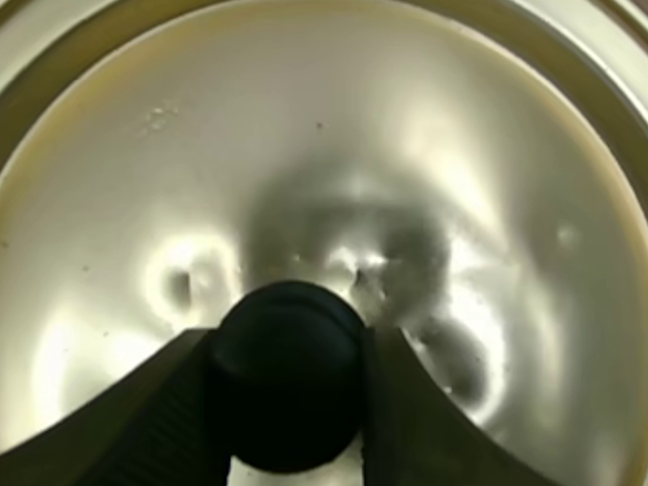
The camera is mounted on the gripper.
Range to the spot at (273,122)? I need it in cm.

roughly 14.5 cm

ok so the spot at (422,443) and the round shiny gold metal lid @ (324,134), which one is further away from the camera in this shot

the round shiny gold metal lid @ (324,134)

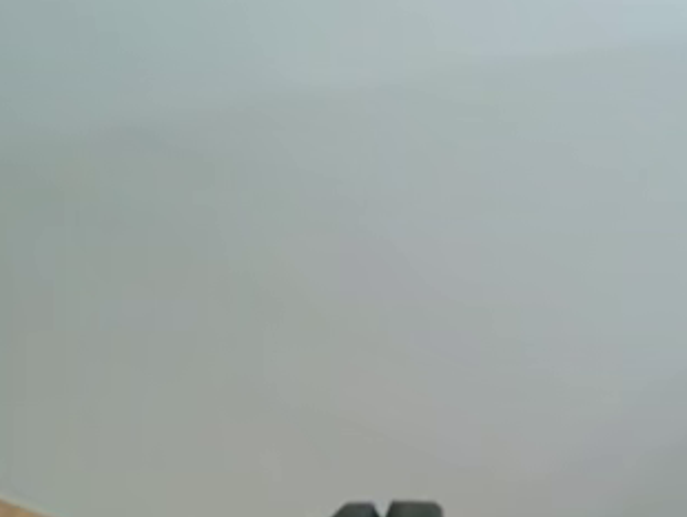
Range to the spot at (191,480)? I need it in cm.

roughly 54.1 cm

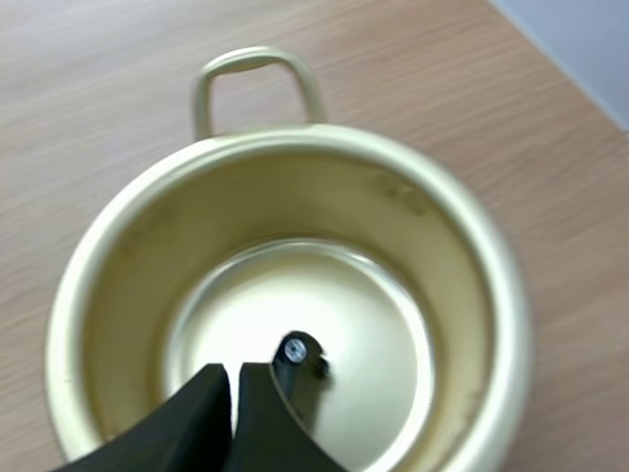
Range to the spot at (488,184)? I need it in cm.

roughly 27.5 cm

